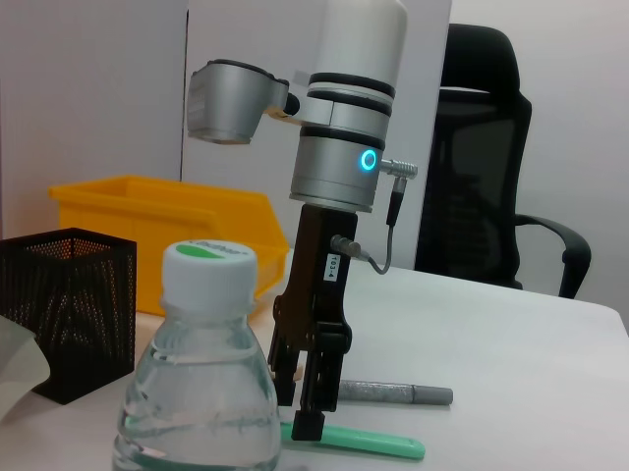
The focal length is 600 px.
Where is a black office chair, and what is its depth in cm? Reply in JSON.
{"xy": [481, 157], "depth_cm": 186.5}
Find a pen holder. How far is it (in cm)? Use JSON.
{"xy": [70, 295], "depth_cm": 41.8}
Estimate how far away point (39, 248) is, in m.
0.472
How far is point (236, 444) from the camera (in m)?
0.203
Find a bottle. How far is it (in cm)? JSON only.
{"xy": [202, 392], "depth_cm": 20.0}
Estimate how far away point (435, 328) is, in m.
0.649
